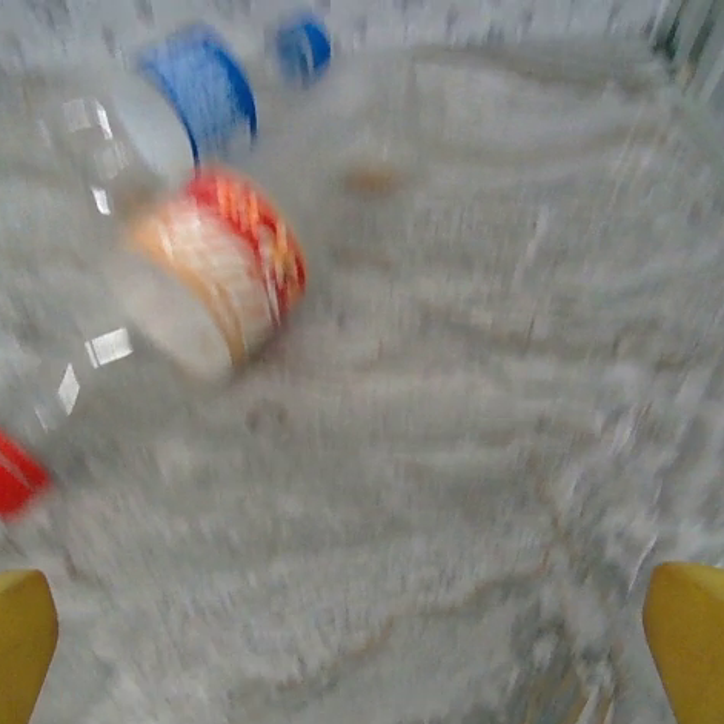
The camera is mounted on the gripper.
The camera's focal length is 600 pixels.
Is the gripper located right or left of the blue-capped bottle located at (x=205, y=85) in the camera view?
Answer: right
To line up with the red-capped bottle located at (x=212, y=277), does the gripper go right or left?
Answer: left
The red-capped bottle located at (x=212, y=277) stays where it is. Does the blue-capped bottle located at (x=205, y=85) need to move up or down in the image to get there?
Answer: down
